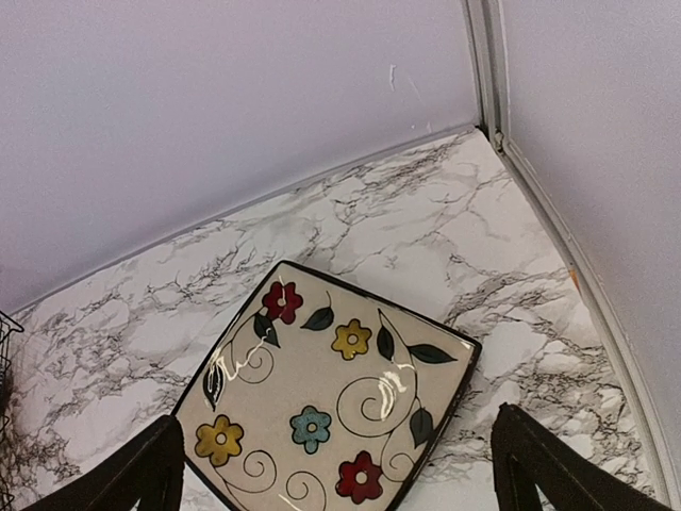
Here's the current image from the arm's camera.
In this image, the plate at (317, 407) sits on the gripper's left.
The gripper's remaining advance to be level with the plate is 0.132 m.
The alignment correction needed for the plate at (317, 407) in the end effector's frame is 0.011 m left and 0.142 m down.
